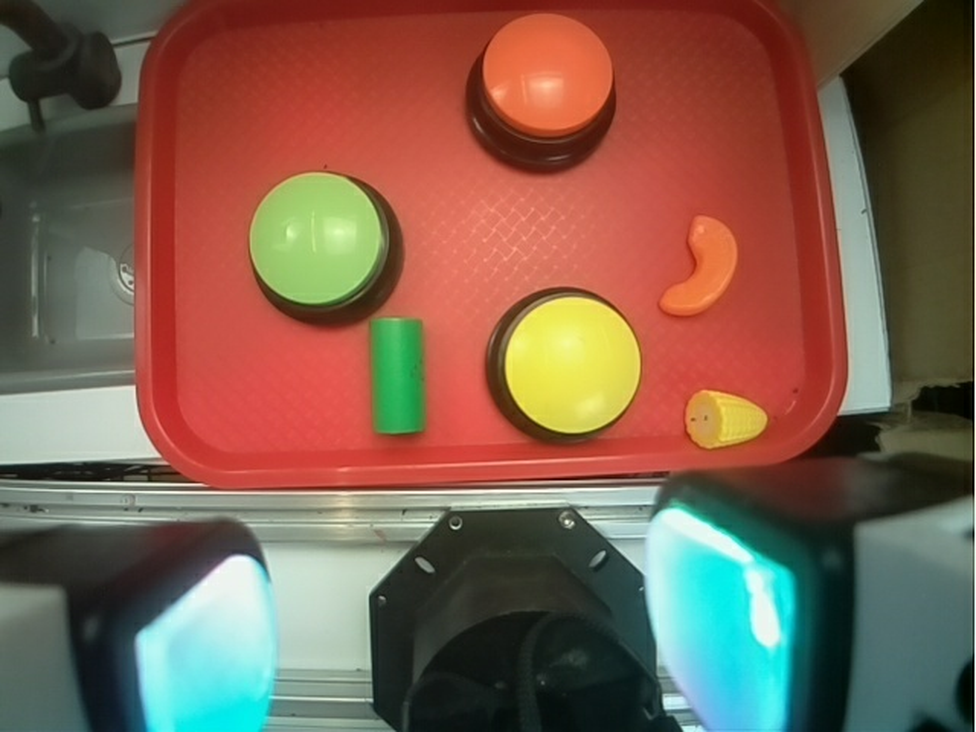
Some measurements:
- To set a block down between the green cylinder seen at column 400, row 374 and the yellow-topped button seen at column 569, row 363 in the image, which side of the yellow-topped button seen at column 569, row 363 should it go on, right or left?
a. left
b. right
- a.
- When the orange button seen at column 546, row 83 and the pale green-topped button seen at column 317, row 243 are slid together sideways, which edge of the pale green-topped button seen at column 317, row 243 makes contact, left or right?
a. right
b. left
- a.
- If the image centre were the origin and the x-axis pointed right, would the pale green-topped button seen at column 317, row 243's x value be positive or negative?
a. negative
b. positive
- a.
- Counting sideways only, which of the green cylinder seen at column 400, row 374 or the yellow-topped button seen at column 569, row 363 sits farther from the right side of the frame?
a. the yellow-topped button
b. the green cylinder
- b.
